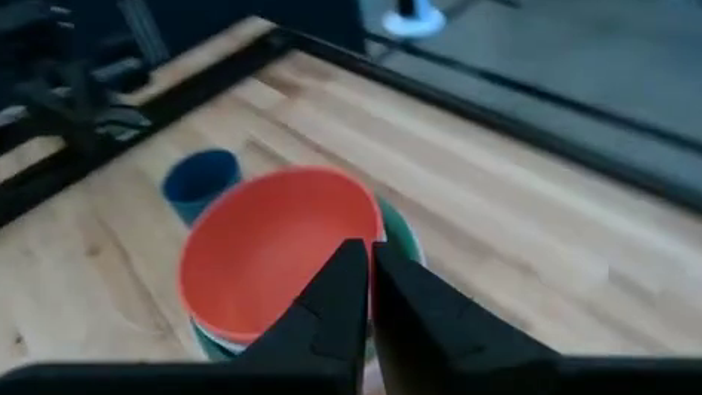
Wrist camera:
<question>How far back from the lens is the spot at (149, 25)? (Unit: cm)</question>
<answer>150.2 cm</answer>
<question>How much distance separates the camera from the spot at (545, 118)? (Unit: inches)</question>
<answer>72.9 in</answer>
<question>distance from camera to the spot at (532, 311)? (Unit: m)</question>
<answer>0.416 m</answer>
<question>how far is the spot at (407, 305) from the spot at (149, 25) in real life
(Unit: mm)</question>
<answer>1672 mm</answer>
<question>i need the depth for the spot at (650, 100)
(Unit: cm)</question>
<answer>182.0 cm</answer>
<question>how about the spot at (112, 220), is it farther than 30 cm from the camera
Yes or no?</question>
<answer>Yes</answer>
